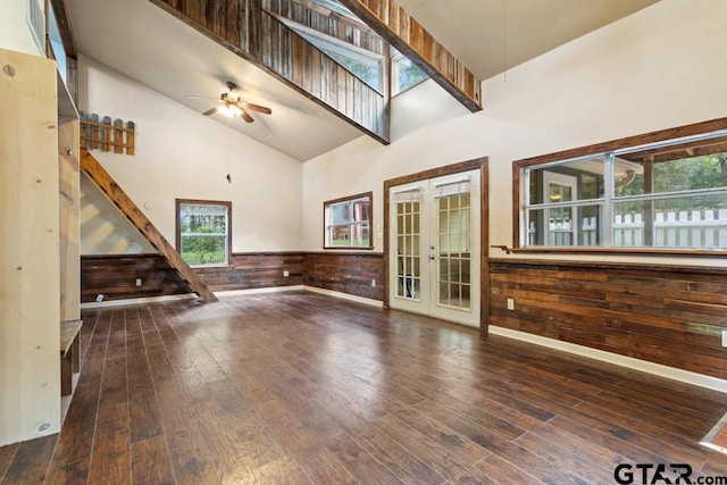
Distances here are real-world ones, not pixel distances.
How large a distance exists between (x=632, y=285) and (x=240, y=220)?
6.56 m

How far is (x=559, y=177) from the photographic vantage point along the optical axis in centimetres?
364

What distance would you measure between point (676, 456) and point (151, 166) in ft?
24.8

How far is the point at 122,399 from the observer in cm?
235

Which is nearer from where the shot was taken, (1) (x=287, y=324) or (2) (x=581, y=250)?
(2) (x=581, y=250)

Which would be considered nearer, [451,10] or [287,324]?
[451,10]

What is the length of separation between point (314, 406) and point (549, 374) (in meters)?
1.92

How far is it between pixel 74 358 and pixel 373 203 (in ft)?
14.4

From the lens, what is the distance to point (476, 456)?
1.71 m

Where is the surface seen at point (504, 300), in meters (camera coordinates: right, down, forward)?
(1.63, 0.67, 3.90)

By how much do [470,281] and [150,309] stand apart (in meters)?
5.06

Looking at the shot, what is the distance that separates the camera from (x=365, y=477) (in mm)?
1560

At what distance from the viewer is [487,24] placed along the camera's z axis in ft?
11.0

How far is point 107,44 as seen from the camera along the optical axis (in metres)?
5.30

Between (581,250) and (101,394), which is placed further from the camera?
(581,250)

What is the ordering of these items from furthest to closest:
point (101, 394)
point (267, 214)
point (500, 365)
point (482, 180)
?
point (267, 214)
point (482, 180)
point (500, 365)
point (101, 394)

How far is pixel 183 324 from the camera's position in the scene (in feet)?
14.9

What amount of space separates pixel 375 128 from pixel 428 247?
2.10m

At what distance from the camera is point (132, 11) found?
4527 mm

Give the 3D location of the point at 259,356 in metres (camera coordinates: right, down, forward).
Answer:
(-0.99, 1.08, 3.23)

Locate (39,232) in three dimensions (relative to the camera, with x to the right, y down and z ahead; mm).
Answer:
(-1811, -57, 1895)

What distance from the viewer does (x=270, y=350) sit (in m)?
3.40

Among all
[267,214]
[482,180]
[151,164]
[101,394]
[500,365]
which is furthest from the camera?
[267,214]
